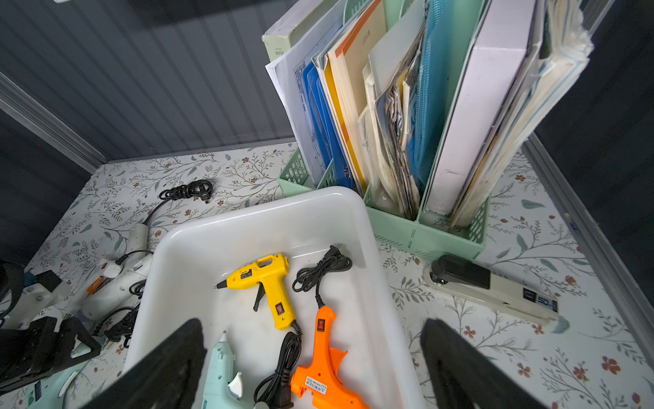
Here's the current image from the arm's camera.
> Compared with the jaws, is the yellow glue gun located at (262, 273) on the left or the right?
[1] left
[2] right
[1]
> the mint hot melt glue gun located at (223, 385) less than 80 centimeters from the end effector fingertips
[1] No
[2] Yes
[2]
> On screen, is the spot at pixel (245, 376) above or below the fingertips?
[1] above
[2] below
[2]
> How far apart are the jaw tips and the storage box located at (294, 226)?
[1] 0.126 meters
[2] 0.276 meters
[2]
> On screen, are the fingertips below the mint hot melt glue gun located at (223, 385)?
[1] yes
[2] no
[2]
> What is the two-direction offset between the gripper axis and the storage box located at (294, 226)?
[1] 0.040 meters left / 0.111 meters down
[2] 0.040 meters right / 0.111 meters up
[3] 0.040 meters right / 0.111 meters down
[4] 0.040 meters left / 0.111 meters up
[1]
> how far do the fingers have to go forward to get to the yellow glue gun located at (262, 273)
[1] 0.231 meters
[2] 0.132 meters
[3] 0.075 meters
[1]
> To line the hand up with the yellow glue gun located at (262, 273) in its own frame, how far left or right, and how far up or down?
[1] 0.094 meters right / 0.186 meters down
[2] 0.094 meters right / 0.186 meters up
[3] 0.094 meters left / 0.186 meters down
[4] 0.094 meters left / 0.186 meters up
[3]
